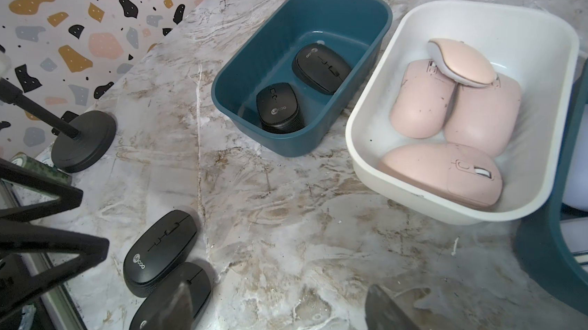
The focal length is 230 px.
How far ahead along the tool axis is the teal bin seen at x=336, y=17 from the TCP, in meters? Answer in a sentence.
The along-axis distance from the fingertips to the teal bin seen at x=336, y=17 works out to 0.366 meters.

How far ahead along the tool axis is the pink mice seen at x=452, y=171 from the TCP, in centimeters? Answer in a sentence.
Looking down the gripper's axis, the fingertips are behind the pink mice seen at x=452, y=171 by 13.6 centimeters.

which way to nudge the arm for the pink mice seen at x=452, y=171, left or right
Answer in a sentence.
For alignment with the pink mice seen at x=452, y=171, the direction of travel is right.

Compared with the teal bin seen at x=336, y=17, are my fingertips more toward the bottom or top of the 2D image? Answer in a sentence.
The fingertips are closer to the bottom edge than the teal bin seen at x=336, y=17.

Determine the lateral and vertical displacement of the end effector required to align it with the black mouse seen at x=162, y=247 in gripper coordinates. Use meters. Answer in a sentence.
Move the gripper 0.135 meters to the left and 0.110 meters down.

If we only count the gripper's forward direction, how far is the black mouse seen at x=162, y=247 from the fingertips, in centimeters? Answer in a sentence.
The remaining forward travel before the fingers are even with the black mouse seen at x=162, y=247 is 13.7 centimeters.

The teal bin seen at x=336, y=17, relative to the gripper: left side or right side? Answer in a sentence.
To grasp the teal bin seen at x=336, y=17, the jaws have to slide right.

